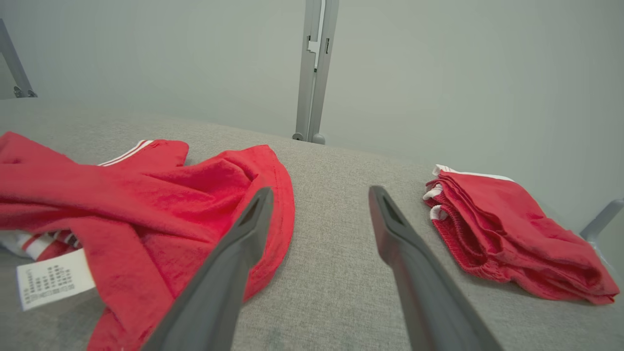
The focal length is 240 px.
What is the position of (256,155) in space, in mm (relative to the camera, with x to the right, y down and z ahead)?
(-69, -23, 302)

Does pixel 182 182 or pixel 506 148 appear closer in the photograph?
pixel 182 182

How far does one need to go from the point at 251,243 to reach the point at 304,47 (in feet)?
2.104

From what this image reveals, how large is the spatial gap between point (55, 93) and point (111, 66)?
0.986 feet

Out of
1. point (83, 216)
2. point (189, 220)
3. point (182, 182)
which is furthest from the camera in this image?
point (182, 182)

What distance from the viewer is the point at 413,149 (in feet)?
2.367

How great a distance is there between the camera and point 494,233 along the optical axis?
0.653 ft

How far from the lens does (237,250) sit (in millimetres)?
75

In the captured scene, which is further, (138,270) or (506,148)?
(506,148)

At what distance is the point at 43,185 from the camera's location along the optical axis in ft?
0.507

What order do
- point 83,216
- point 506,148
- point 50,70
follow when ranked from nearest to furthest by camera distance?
point 83,216
point 506,148
point 50,70

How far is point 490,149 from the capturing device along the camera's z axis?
682 mm

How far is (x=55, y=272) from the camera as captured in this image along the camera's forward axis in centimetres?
13.1

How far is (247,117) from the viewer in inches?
29.27

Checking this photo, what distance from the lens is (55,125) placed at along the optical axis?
0.343 metres

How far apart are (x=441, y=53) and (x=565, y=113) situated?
37.1cm

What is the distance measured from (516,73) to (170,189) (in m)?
0.774

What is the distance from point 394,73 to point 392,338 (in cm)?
61.5

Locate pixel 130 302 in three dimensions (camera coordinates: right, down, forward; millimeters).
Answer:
(-103, 73, 133)

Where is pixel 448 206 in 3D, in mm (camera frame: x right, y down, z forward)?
(145, 34, 252)

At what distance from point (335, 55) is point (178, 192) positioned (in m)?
0.560

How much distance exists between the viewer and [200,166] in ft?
0.735

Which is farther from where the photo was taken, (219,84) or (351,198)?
(219,84)
